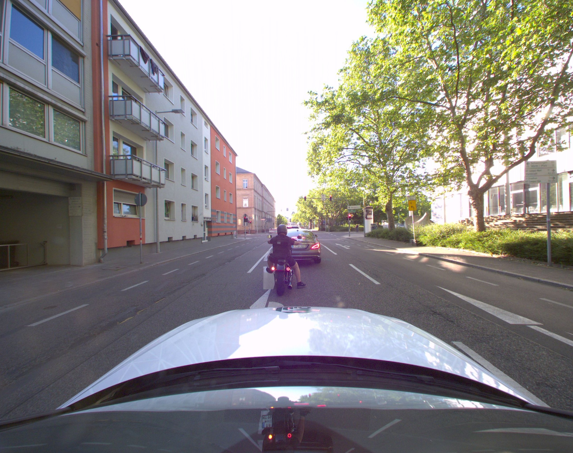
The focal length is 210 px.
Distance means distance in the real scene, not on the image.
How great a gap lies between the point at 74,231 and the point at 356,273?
1135 cm

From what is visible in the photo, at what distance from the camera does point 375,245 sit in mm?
16734

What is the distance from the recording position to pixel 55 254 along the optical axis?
357 inches

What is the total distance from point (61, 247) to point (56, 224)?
3.23ft

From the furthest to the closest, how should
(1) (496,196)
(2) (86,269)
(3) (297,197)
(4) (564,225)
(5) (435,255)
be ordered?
(3) (297,197) > (1) (496,196) > (4) (564,225) > (5) (435,255) > (2) (86,269)

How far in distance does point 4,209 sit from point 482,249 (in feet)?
69.3

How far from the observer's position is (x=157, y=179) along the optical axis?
38.7ft

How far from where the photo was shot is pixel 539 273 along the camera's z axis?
6377 mm

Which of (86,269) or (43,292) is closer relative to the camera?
(43,292)

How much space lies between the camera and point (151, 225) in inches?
507

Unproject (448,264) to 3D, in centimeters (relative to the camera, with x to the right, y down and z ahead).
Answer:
(619, 153, 842)

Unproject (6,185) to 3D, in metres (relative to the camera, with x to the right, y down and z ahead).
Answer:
(-9.16, -1.28, 6.93)

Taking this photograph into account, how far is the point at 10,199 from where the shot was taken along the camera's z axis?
358 inches

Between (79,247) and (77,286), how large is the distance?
3.71 m

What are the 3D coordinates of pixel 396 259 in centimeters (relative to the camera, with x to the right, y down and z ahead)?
(490, 154, 987)

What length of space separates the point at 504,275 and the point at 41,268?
54.1 ft

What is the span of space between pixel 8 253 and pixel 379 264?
1487 cm

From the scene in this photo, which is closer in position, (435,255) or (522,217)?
(435,255)

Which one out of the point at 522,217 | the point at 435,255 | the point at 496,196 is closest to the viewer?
the point at 435,255

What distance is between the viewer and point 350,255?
10906 millimetres

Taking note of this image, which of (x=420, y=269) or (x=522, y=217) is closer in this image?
(x=420, y=269)

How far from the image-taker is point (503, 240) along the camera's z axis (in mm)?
9199

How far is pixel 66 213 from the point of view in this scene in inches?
356
